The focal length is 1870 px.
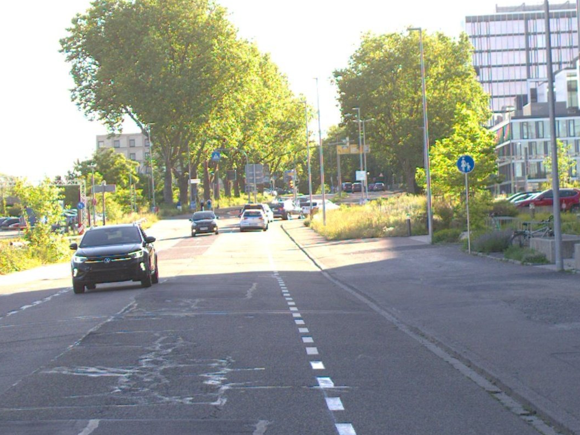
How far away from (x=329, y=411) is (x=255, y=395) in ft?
4.82

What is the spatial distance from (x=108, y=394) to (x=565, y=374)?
158 inches

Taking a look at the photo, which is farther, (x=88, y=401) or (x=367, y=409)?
(x=88, y=401)

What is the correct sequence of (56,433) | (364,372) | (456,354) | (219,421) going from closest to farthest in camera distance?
(56,433), (219,421), (364,372), (456,354)

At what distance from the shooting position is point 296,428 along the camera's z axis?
1321cm

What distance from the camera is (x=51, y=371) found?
18780mm

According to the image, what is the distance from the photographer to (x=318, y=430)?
13.0m

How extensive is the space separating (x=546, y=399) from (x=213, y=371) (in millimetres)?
4452

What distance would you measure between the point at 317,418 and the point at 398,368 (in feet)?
14.4

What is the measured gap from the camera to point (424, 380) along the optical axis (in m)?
16.8

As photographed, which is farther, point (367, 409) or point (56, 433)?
point (367, 409)

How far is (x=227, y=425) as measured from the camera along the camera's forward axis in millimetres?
13210

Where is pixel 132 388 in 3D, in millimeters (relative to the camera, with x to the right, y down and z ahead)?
(-1386, 1500, 16516)

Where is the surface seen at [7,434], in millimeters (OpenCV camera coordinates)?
(-1941, 1481, 12853)

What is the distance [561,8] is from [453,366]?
25.9 metres

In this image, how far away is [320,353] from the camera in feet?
66.2

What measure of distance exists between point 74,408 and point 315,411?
6.60 ft

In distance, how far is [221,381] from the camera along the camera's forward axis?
16990 mm

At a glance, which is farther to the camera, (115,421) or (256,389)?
(256,389)

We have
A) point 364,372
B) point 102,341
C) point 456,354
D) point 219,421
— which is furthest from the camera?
point 102,341

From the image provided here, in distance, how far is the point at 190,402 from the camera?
1521 cm

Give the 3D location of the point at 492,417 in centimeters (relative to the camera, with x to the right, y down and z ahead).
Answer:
(150, 147, 1383)

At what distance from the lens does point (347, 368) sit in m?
18.2
